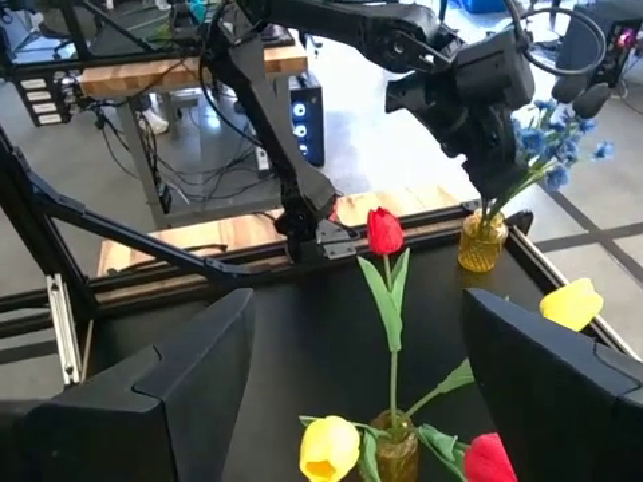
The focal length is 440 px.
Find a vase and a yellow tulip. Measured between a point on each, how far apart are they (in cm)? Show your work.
Vase: pixel (482, 234), depth ~ 71.4 cm
Yellow tulip: pixel (331, 437), depth ~ 24.4 cm
Difference across the image ~ 27.9 cm
Depth difference = 71.4 - 24.4 = 47.0 cm
Distance = sqrt(difference across the image**2 + depth difference**2) = sqrt(27.9**2 + 47.0**2) = 54.7 cm
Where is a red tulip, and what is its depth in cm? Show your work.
Position in the image: (385, 226)
Edge pixels: (385, 209), (385, 255)
Size in the image = 255 - 209 = 46 px
True size ~ 4.4 cm
Distance = focal length * true size / size in the image = 440 * 4.4 / 46 = 42.1 cm
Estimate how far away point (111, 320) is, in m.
0.687
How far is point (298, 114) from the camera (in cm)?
227.8
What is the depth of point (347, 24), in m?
0.476
